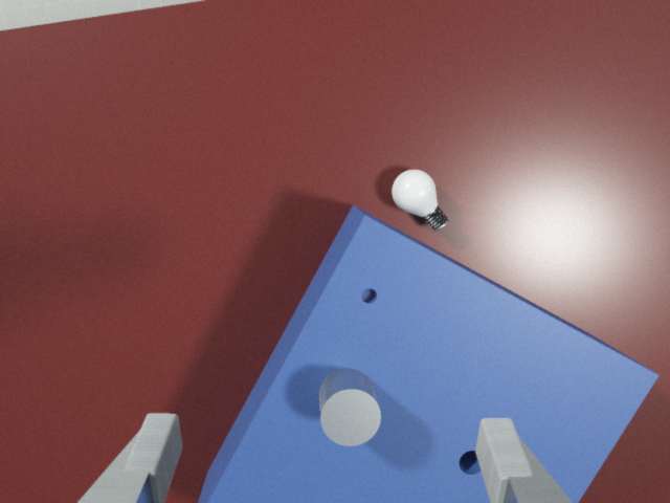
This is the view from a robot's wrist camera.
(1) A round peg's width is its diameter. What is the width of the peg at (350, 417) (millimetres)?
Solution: 29
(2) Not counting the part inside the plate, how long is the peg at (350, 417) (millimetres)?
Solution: 28
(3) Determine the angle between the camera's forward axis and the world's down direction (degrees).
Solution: 9
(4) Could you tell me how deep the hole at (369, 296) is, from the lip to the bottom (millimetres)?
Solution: 6
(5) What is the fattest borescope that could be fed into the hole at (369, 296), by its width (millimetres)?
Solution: 8
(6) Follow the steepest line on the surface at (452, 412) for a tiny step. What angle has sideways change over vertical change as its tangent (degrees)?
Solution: 90
